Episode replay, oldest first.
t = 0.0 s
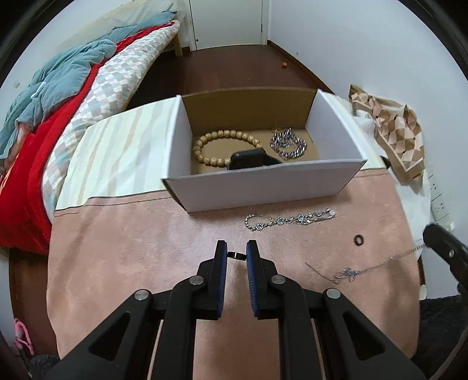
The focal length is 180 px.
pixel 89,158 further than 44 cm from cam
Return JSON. {"answer": false}
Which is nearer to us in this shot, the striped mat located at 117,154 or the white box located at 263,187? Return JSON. {"answer": "white box"}
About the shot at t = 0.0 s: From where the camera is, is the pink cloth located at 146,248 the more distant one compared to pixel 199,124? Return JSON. {"answer": false}
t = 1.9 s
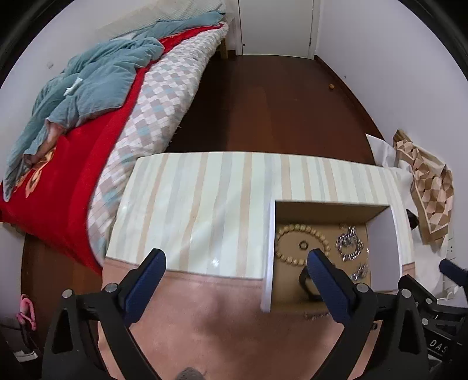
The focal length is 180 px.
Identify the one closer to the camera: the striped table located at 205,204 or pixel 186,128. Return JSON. {"answer": "striped table located at 205,204"}
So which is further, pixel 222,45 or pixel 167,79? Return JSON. {"answer": "pixel 222,45"}
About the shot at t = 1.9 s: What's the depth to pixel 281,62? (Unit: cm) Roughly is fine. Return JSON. {"answer_cm": 143}
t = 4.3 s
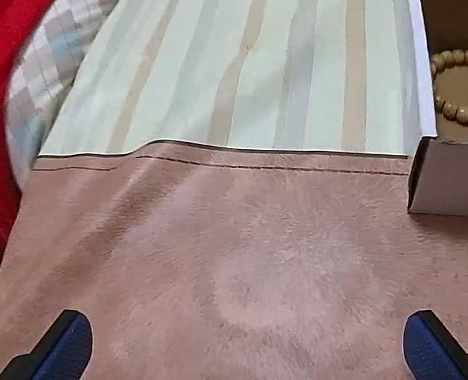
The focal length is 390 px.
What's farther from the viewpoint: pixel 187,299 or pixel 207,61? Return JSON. {"answer": "pixel 207,61"}
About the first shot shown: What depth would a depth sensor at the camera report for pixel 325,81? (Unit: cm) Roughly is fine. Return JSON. {"answer_cm": 96}
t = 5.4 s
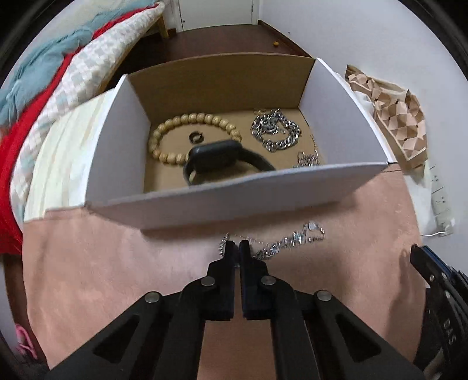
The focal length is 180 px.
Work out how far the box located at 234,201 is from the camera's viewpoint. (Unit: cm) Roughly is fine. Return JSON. {"answer_cm": 9}
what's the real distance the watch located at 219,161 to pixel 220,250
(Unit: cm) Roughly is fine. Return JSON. {"answer_cm": 7}
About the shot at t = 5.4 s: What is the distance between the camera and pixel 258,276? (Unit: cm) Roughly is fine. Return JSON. {"answer_cm": 8}
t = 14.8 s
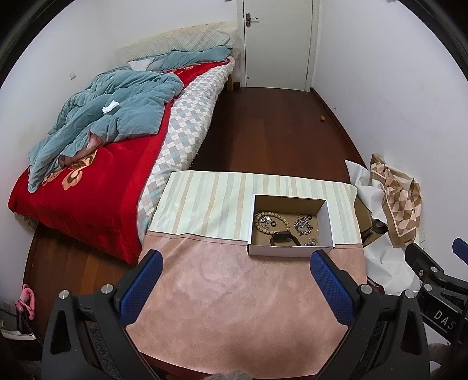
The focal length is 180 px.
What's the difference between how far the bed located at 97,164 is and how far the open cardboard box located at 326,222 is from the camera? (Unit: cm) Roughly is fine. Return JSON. {"answer_cm": 16}
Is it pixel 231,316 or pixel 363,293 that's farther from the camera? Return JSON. {"answer": "pixel 231,316"}
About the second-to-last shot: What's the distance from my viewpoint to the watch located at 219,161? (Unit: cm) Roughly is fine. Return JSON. {"answer_cm": 13}
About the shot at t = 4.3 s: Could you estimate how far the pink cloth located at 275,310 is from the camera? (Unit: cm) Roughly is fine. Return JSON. {"answer_cm": 18}
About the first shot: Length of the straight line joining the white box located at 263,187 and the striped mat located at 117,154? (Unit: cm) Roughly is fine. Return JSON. {"answer_cm": 23}
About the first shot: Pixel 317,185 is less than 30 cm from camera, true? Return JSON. {"answer": true}
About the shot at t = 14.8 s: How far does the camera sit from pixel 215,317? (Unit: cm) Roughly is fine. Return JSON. {"answer_cm": 31}
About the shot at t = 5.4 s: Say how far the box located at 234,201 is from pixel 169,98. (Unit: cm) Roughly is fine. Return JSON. {"answer_cm": 12}
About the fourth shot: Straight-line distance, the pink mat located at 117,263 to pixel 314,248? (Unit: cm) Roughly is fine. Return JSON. {"answer_cm": 16}
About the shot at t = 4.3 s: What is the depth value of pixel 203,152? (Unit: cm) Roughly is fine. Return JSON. {"answer_cm": 23}
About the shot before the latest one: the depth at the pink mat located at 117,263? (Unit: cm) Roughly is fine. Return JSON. {"answer_cm": 12}
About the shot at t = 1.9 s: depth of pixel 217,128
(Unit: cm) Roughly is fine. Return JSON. {"answer_cm": 97}
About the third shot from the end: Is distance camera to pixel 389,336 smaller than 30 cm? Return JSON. {"answer": true}
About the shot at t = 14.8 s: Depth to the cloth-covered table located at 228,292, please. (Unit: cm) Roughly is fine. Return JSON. {"answer_cm": 34}
